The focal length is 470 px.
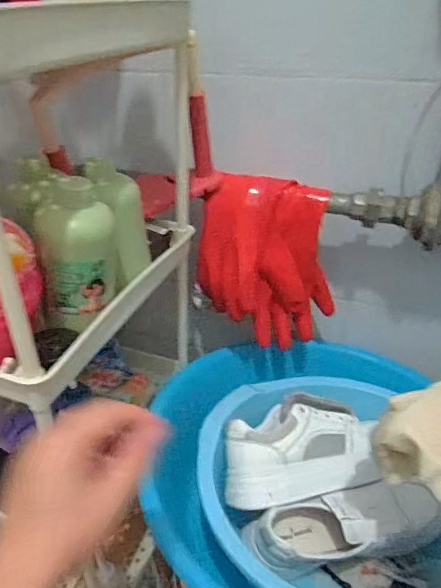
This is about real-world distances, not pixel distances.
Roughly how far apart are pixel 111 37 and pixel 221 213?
0.918 feet

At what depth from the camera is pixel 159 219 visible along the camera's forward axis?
60.1 centimetres

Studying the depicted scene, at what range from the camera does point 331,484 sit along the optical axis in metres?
0.570

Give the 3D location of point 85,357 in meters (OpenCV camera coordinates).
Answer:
(-0.118, 0.056, 0.397)

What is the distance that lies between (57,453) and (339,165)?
56.5cm

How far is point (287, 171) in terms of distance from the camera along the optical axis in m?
0.702

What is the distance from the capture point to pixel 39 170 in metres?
0.461

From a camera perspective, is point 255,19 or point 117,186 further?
point 255,19

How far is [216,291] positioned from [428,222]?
0.265m

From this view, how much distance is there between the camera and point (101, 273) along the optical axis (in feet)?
1.344

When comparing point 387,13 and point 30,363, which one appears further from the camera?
point 387,13

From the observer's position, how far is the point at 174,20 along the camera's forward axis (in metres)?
0.458

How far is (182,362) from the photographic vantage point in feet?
2.251

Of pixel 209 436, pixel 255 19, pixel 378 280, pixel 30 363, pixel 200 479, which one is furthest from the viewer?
pixel 378 280

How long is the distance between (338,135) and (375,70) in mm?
81

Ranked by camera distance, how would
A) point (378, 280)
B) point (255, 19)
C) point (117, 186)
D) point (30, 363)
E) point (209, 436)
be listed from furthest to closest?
point (378, 280) → point (255, 19) → point (209, 436) → point (117, 186) → point (30, 363)

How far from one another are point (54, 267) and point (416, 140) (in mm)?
469

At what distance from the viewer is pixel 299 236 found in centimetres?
63.3

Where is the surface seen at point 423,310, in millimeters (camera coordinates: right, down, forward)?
(290, 28, 719)

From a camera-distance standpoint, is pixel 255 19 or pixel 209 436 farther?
pixel 255 19

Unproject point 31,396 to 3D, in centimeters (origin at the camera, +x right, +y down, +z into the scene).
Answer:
(-14.8, 8.0, 34.9)

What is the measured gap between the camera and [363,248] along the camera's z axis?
0.713 metres

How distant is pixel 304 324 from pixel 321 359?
0.324 ft
